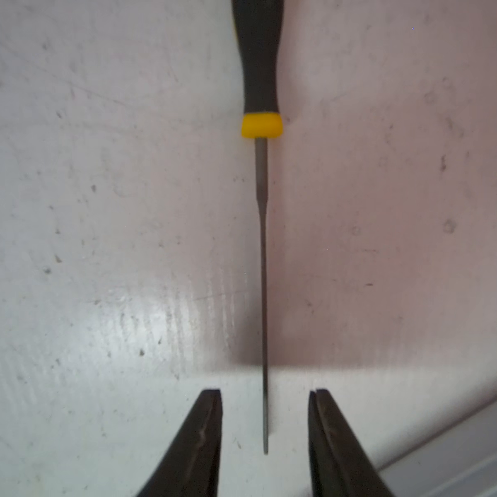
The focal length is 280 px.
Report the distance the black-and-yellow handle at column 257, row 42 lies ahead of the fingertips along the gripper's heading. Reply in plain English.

The gripper's remaining advance to be level with the black-and-yellow handle at column 257, row 42 is 2.8cm.

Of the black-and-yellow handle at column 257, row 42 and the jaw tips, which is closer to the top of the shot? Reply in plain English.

The black-and-yellow handle at column 257, row 42 is closer to the top edge than the jaw tips.

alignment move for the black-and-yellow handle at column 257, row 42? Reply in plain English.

Centering the claw on the black-and-yellow handle at column 257, row 42 means moving it 0.5cm left and 10.1cm up.

